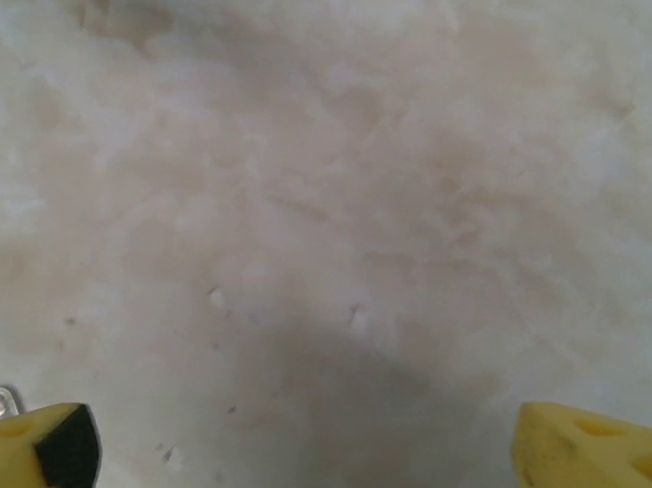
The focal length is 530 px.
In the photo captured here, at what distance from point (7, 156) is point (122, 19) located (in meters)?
0.076

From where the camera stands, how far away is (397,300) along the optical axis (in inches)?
7.73

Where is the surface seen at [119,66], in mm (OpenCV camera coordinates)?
(-85, -73, 213)

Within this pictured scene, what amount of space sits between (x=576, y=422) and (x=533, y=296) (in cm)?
12.8

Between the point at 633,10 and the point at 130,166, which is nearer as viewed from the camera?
the point at 130,166

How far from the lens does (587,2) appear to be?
25.7 centimetres

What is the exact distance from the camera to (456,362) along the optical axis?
7.55 inches

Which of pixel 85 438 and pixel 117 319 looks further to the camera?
pixel 117 319

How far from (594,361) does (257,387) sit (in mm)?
123

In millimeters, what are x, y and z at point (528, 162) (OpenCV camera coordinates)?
(84, -34, 224)

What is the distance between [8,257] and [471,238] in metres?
0.171

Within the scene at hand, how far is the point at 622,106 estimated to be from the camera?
24.0cm

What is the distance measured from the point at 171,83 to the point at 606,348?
198 mm

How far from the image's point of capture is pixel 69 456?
84 mm

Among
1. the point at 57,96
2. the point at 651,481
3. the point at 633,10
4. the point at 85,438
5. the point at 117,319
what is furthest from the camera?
the point at 633,10

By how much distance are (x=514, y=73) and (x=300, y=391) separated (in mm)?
166

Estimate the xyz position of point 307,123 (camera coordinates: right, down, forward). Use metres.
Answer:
(-0.008, -0.049, 0.216)

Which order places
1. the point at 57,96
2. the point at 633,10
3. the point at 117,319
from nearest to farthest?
the point at 117,319, the point at 57,96, the point at 633,10

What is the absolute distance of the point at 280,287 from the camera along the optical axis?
19.2 cm

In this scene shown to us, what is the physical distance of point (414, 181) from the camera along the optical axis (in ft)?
0.701

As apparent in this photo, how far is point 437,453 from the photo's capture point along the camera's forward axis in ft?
0.594

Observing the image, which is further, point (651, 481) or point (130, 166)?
point (130, 166)

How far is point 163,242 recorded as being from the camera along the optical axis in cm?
19.2
